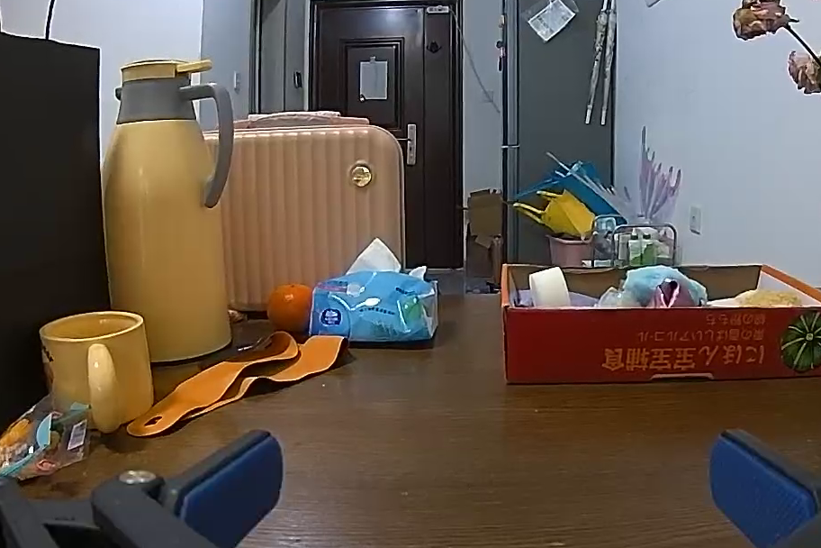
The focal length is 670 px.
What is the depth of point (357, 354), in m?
0.680
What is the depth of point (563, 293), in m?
0.657
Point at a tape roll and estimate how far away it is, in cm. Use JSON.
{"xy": [549, 289], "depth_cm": 65.8}
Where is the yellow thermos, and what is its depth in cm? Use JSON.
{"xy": [165, 211], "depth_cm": 60.5}
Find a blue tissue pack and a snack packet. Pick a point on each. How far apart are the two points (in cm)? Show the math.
Blue tissue pack: at (376, 307), depth ≈ 69.7 cm
Snack packet: at (39, 436), depth ≈ 34.8 cm
Gap across the image ≈ 18.0 cm
Depth gap = 69.7 - 34.8 = 34.9 cm
Distance = √(gap across the image² + depth gap²) = √(18.0² + 34.9²) = 39.3 cm
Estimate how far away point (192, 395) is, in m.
0.532
